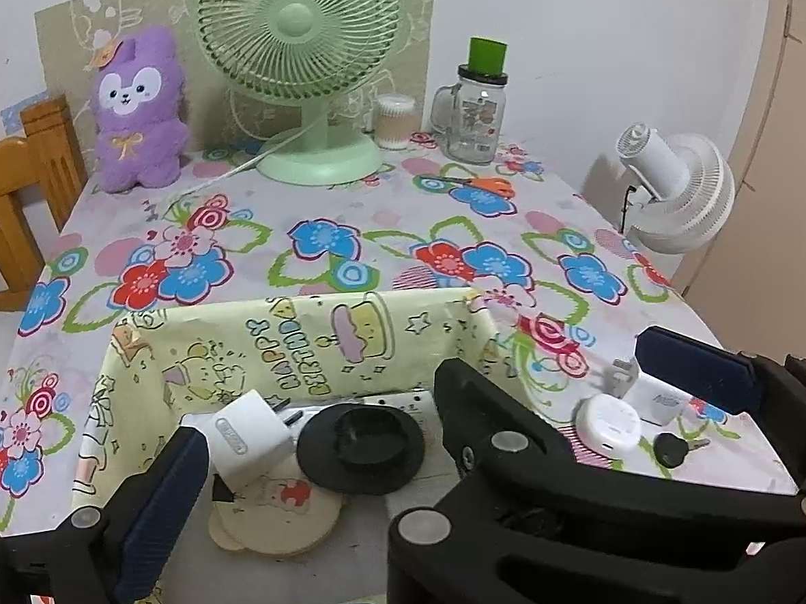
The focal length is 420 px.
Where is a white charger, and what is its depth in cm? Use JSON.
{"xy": [653, 395], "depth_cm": 25.1}
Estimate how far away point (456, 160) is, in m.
0.574
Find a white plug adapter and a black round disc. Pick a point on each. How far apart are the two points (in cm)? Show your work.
White plug adapter: pixel (246, 436), depth ≈ 21.3 cm
Black round disc: pixel (361, 450), depth ≈ 21.9 cm
Gap in the image plane ≈ 6.2 cm
Depth gap = 21.9 - 21.3 = 0.6 cm
Distance = sqrt(gap in the image plane^2 + depth gap^2) = sqrt(6.2^2 + 0.6^2) = 6.2 cm
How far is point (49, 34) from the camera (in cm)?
37.4
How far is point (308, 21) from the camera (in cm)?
32.1
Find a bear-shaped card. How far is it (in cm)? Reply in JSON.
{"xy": [270, 517], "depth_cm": 20.7}
